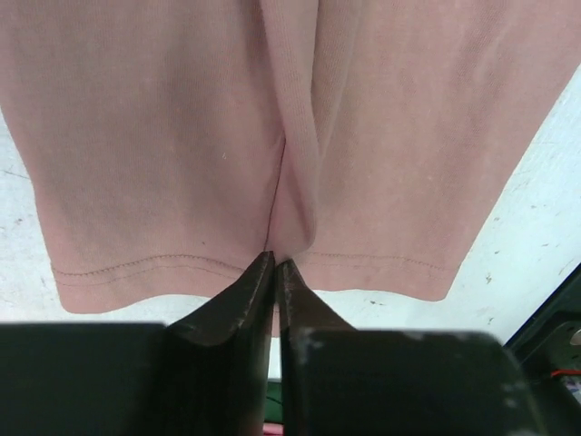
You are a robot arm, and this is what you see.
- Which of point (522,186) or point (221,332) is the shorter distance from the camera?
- Of point (522,186) and point (221,332), nearest the camera position is point (221,332).
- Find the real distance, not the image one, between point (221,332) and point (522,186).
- Point (221,332) and point (522,186) are 7.3 in apart.
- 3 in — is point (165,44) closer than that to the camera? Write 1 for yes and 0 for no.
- 0
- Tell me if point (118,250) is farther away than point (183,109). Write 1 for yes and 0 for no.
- 1
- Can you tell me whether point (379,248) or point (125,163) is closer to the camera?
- Of point (379,248) and point (125,163), the shallower in depth is point (125,163).
